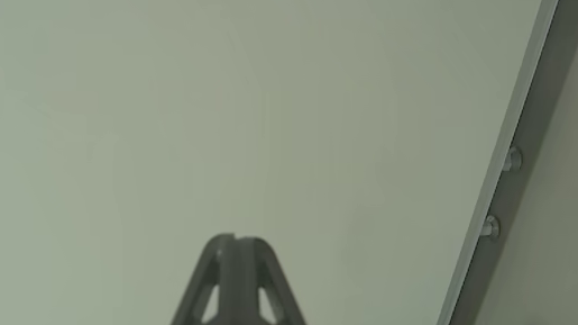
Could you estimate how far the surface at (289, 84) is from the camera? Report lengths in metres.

0.66 meters

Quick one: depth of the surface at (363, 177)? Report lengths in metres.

0.74 meters

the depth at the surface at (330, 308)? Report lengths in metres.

0.84 meters

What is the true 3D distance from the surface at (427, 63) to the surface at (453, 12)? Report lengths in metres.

0.06 meters

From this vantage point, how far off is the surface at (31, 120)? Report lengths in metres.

0.61 meters

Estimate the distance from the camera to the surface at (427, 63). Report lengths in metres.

0.68 meters

